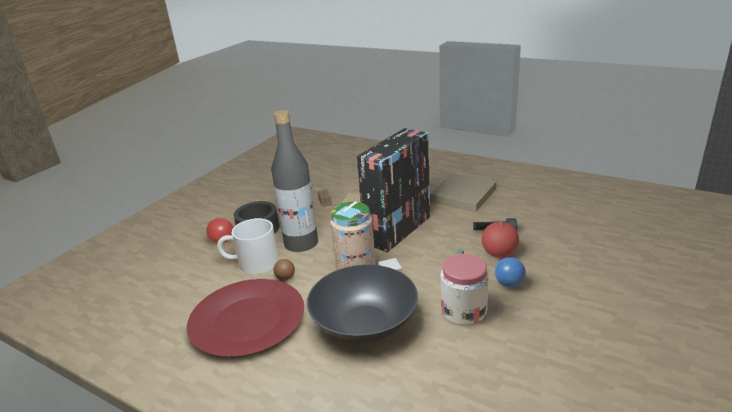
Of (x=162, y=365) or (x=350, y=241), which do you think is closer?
(x=162, y=365)

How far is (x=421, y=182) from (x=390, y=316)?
0.346 meters

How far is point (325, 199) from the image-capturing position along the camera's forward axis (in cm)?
133.8

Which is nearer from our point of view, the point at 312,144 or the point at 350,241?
the point at 350,241

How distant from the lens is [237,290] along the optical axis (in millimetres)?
1052

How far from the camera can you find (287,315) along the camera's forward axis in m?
0.978

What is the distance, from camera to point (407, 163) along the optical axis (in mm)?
1122

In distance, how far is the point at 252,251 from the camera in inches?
42.89

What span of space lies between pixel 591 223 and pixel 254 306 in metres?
0.737

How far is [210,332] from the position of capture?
958 mm

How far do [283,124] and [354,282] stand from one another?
1.100 ft

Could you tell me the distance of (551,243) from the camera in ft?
3.727

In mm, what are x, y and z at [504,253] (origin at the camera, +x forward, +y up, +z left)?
(1073, -94, -273)

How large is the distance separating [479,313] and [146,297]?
644mm

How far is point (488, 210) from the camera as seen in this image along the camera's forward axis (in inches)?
50.08

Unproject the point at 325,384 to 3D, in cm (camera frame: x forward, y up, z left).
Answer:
(84.3, -27.7, 6.3)

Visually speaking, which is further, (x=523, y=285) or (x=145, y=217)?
(x=145, y=217)
